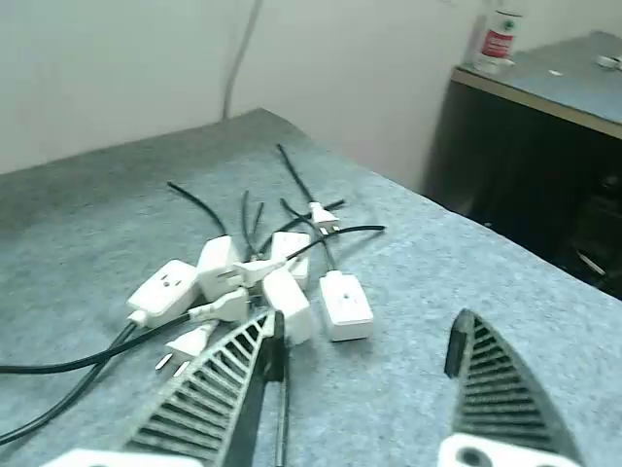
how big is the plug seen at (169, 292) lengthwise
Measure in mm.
55 millimeters

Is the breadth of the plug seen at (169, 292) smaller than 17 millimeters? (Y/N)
N

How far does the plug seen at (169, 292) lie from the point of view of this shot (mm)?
302 millimeters

